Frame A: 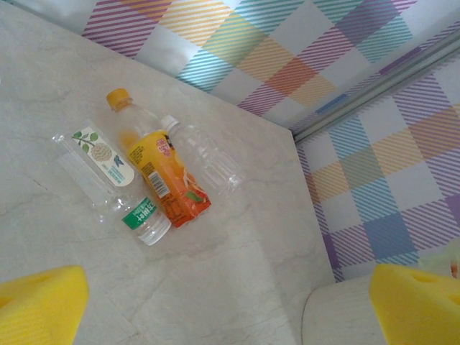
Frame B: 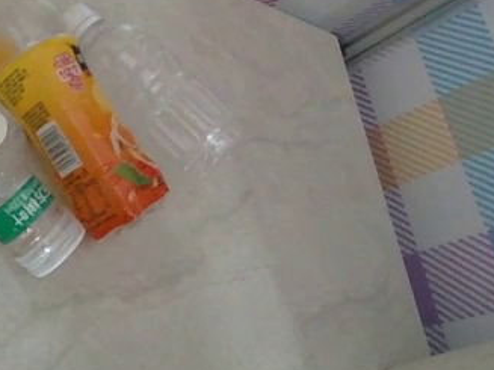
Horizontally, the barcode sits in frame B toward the left.
